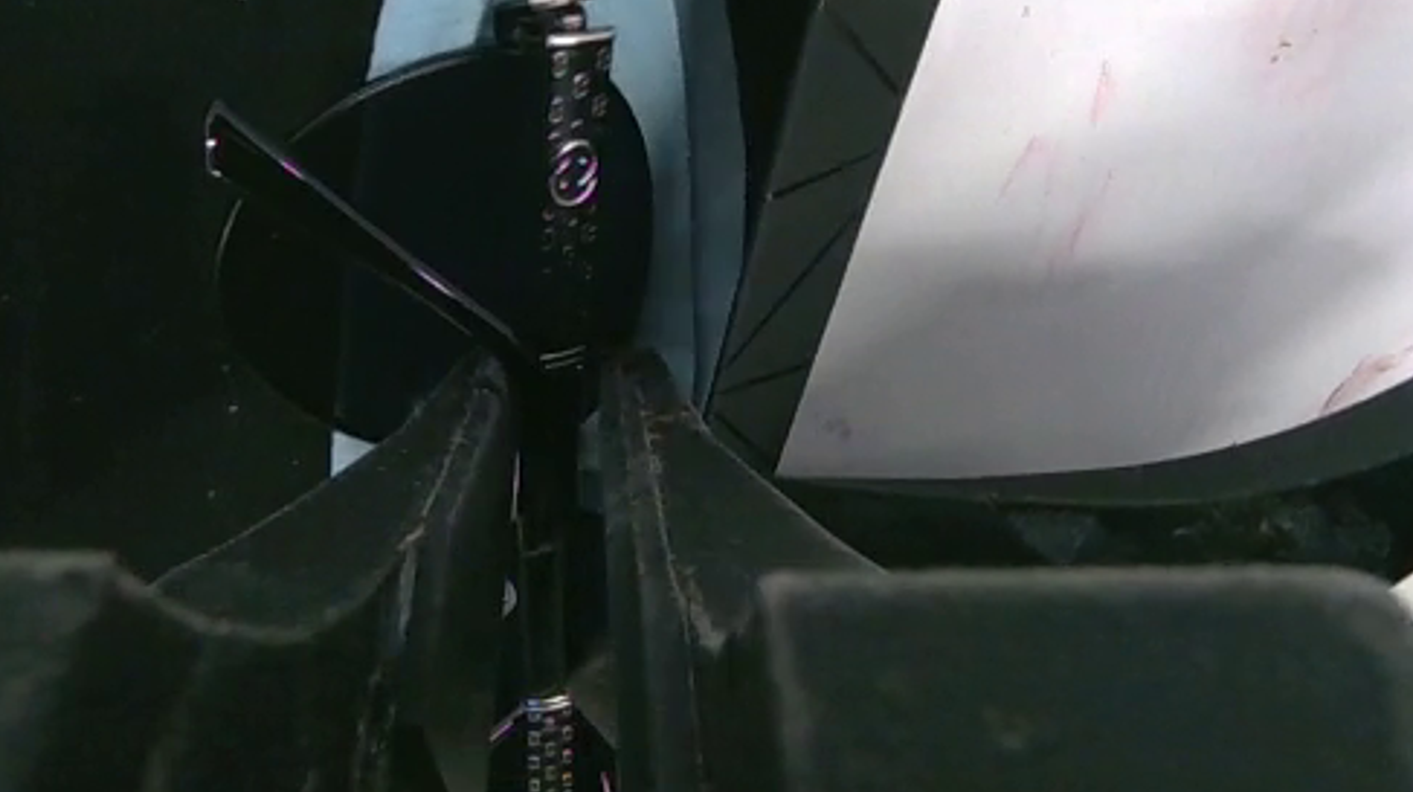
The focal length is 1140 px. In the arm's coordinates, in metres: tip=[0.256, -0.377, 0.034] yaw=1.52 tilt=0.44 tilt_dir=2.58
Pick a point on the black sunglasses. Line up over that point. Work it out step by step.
Black sunglasses: at (451, 216)
Where the gripper would land: (568, 371)
Error right in the picture ≈ -0.013 m
Error up in the picture ≈ 0.027 m
Picture right, in the arm's axes = (cos(yaw), sin(yaw)) = (cos(1.52), sin(1.52)) = (0.051, 0.999)
Picture up, in the arm's axes = (-sin(yaw), cos(yaw)) = (-0.999, 0.051)
Move = error right × picture right + error up × picture up = -0.013 × (0.051, 0.999) + 0.027 × (-0.999, 0.051) = (-0.028, -0.012) m
Target = tip + move = (0.256, -0.377) + (-0.028, -0.012) = (0.228, -0.389) m
Distance to move = √((-0.028)² + (-0.012)²) = 0.030 m
Lined up to begin with (within 0.02 m)? 0.030 ≥ 0.02, so no
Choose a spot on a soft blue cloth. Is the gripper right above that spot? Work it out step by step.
Soft blue cloth: at (683, 102)
Where the gripper would land: (568, 371)
Error right in the picture ≈ 0.013 m
Error up in the picture ≈ 0.039 m
Picture right, in the arm's axes = (cos(yaw), sin(yaw)) = (cos(1.52), sin(1.52)) = (0.051, 0.999)
Picture up, in the arm's axes = (-sin(yaw), cos(yaw)) = (-0.999, 0.051)
Move = error right × picture right + error up × picture up = 0.013 × (0.051, 0.999) + 0.039 × (-0.999, 0.051) = (-0.038, 0.015) m
Target = tip + move = (0.256, -0.377) + (-0.038, 0.015) = (0.218, -0.362) m
Distance to move = √((-0.038)² + 0.015²) = 0.041 m
Lined up (within 0.02 m)? 0.041 ≥ 0.02, so no
